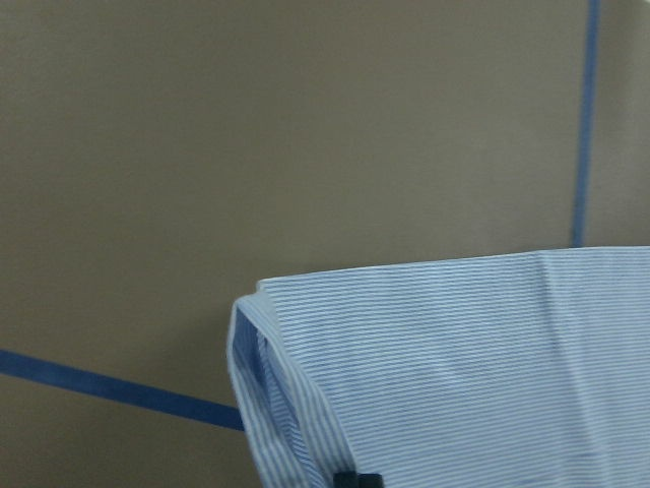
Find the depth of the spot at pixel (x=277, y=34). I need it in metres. About 0.273 m.
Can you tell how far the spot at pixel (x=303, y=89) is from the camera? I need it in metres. Roughly 0.272 m.
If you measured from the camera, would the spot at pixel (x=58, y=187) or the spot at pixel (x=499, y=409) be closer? Pretty sure it's the spot at pixel (x=58, y=187).
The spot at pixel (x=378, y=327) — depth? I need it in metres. Close to 0.259 m.
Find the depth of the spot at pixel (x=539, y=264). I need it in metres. Approximately 0.293 m.
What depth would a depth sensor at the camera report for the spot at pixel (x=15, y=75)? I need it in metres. About 0.233 m from the camera.
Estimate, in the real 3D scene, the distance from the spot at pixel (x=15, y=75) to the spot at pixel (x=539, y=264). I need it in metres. roughly 0.308 m
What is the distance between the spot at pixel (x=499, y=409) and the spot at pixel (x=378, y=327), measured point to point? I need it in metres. approx 0.084 m
